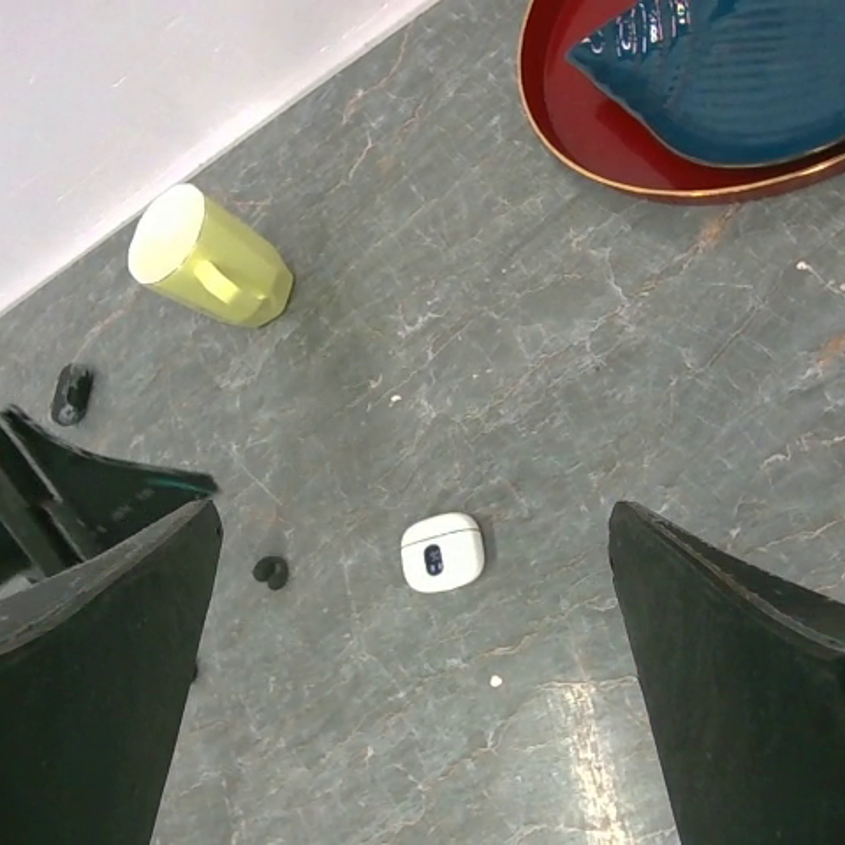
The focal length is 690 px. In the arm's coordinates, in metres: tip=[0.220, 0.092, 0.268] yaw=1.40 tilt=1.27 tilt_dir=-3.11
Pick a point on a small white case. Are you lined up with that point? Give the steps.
Small white case: pixel (442, 546)
Where the gripper would land if lowered vertically: (686, 607)
Offset right in the image ≈ -0.131 m
Offset up in the image ≈ 0.041 m
Image right, in the arm's axes = (cos(yaw), sin(yaw)) = (cos(1.40), sin(1.40)) = (0.170, 0.985)
Image up, in the arm's axes = (-sin(yaw), cos(yaw)) = (-0.985, 0.170)
Move = offset right * image right + offset up * image up = -0.131 * (0.170, 0.985) + 0.041 * (-0.985, 0.170) = (-0.063, -0.122) m
New position = tip + move = (0.220, 0.092) + (-0.063, -0.122) = (0.157, -0.030) m
Length of the move = sqrt((-0.063)^2 + (-0.122)^2) = 0.137 m
Lined up (within 0.02 m)? 0.137 >= 0.02, so no
